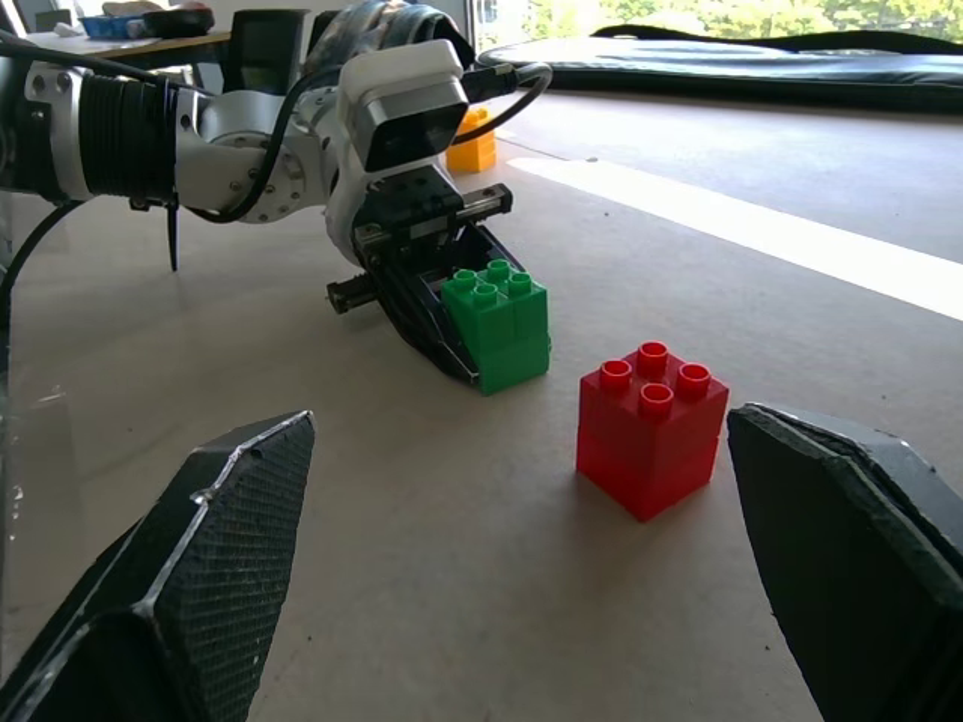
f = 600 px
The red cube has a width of 4.9 cm.
